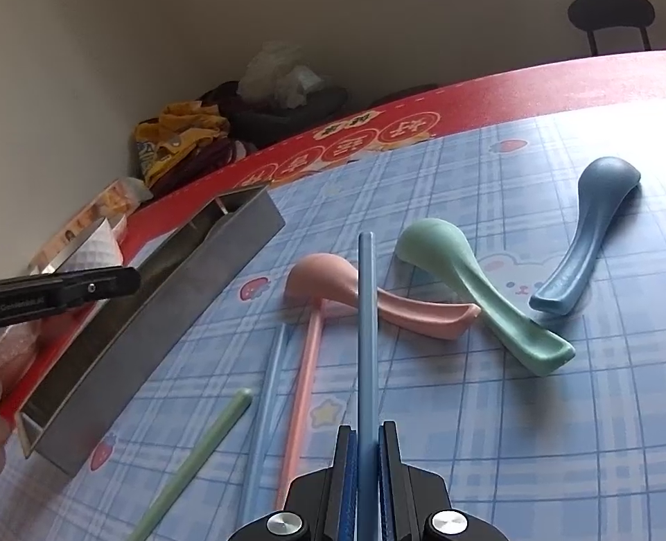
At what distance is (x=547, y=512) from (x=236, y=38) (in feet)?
4.841

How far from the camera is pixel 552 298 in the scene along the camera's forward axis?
149 mm

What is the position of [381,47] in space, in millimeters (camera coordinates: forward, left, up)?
(1153, -130, 673)

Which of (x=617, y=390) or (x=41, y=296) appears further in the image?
(x=41, y=296)

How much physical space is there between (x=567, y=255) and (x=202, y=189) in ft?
1.983

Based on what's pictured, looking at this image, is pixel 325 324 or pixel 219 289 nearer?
pixel 325 324

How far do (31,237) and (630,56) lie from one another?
112.3 centimetres

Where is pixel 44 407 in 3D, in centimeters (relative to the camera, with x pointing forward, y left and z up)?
(28.7, 24.6, -10.3)

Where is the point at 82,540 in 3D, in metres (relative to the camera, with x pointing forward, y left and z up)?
(0.182, 0.152, -0.148)

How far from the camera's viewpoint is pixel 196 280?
1.015ft

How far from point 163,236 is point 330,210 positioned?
31.7 cm

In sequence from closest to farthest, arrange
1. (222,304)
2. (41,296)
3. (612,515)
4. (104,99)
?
(612,515)
(41,296)
(222,304)
(104,99)

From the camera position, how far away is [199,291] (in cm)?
31.2

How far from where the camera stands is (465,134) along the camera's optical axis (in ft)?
1.192

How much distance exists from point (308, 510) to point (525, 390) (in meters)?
0.100

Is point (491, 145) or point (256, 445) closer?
point (256, 445)

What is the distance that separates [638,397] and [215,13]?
4.921ft

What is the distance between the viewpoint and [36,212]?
80.8cm

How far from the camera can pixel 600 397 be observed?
124 millimetres

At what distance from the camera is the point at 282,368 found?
0.720 ft

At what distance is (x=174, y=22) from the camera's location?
1.246m

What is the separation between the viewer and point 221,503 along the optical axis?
6.48 inches

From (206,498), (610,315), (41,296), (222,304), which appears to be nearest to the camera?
(610,315)
